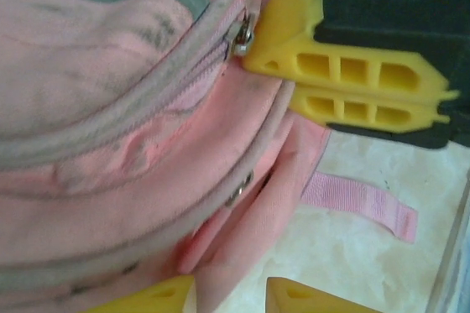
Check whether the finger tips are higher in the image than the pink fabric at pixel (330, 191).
no
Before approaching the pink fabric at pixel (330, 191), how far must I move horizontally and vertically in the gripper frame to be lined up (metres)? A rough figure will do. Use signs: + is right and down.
[0.07, 0.04]
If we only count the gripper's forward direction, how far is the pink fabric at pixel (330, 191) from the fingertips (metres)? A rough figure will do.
0.14
